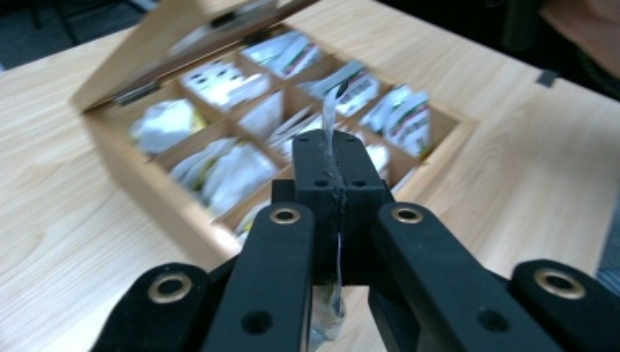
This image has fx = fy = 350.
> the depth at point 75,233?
27.7 centimeters
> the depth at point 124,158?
24.2 centimeters
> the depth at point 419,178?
25.5 centimeters
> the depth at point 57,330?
23.1 centimeters
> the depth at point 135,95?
28.5 centimeters
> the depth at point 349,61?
34.5 centimeters
